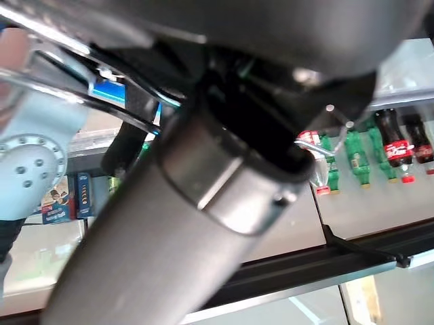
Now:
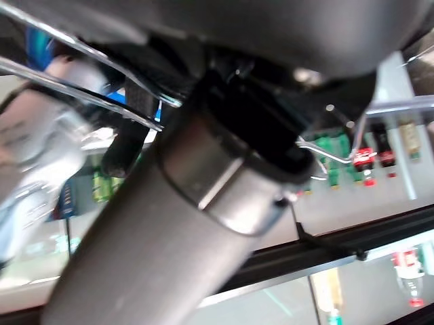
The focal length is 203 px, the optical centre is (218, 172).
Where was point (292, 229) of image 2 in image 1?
[319, 232]
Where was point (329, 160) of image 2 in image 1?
[358, 156]
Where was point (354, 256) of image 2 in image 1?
[394, 262]
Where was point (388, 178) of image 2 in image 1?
[427, 175]
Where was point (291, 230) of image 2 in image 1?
[317, 233]
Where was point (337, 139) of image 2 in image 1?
[365, 133]
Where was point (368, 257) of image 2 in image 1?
[412, 264]
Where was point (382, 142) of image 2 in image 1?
[418, 136]
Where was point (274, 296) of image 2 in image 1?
[302, 305]
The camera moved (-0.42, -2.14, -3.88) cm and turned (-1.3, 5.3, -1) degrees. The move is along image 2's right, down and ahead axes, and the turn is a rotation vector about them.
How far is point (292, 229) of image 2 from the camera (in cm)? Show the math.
Match in image 1: (319, 232)
Lens distortion: small
Without the rotation = (319, 232) rotated by (1.3, -5.3, 1) degrees = (295, 226)
Parallax in x = 295 − 292 = 3 px, too small to triangulate
Estimated depth ≈ 82.7 cm
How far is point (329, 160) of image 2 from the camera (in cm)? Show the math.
Match in image 1: (358, 156)
Lens distortion: small
Without the rotation = (358, 156) rotated by (1.3, -5.3, 1) degrees = (332, 155)
Parallax in y = 155 − 160 = -5 px, too small to triangulate
Estimated depth ≈ 85.2 cm
